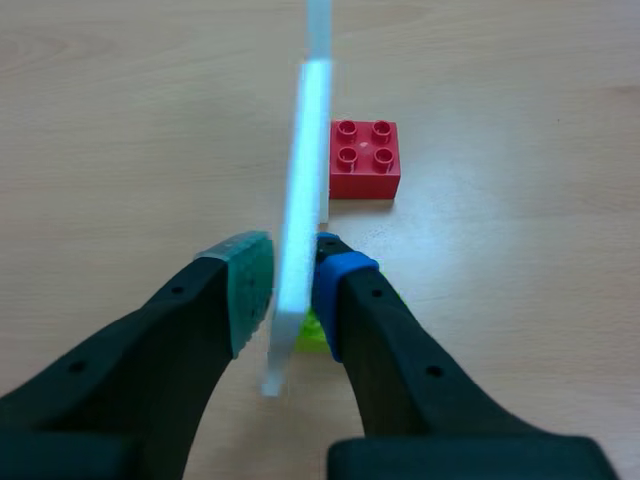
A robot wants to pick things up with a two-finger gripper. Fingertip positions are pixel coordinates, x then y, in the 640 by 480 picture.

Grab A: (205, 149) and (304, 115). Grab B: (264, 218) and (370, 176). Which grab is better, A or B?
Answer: B

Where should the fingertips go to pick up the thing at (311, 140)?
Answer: [[270, 195], [366, 194]]

